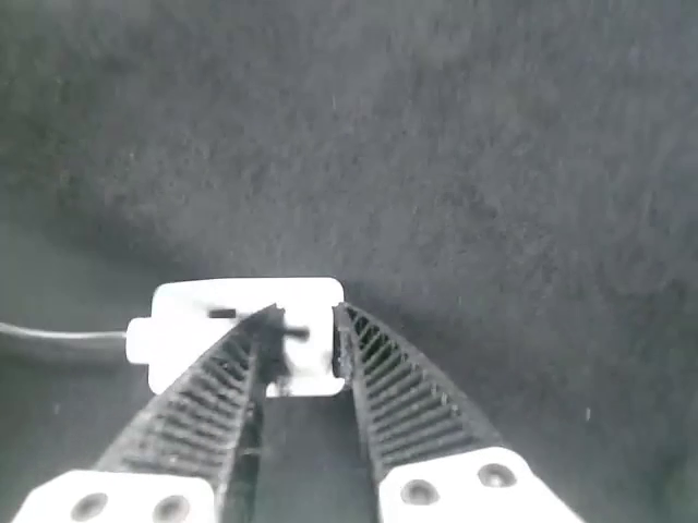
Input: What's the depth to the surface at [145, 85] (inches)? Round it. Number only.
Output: 6
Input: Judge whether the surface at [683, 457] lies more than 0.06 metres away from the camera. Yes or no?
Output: Yes.
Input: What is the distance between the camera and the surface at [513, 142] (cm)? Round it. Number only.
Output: 14
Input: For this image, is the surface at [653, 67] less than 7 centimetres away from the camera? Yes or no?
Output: No.
